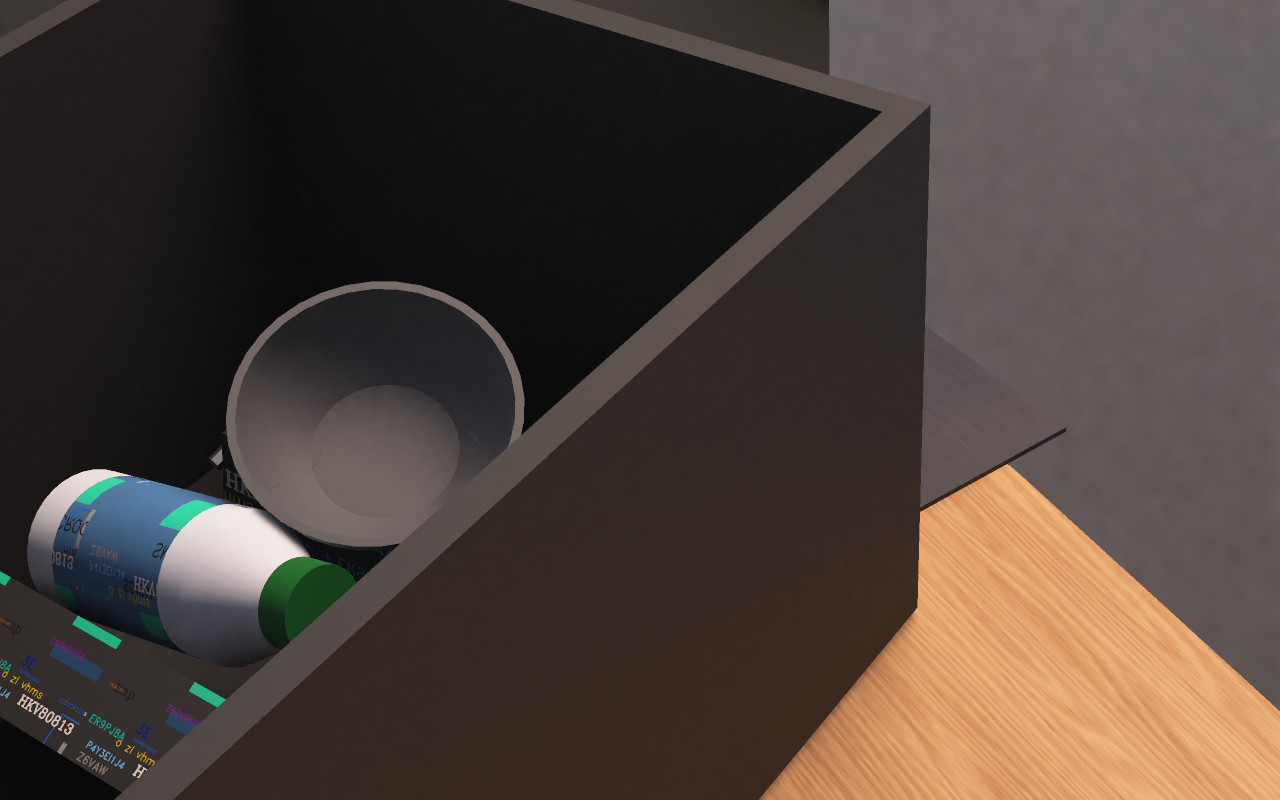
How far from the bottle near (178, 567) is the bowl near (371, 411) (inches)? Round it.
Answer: about 4 in
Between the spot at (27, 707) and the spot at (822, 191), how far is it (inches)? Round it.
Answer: about 12 in
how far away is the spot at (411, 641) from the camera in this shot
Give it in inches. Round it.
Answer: about 19 in
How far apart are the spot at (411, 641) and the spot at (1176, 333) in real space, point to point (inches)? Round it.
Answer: about 33 in
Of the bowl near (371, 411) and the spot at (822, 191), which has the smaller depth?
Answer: the spot at (822, 191)
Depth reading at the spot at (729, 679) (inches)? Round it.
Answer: about 25 in
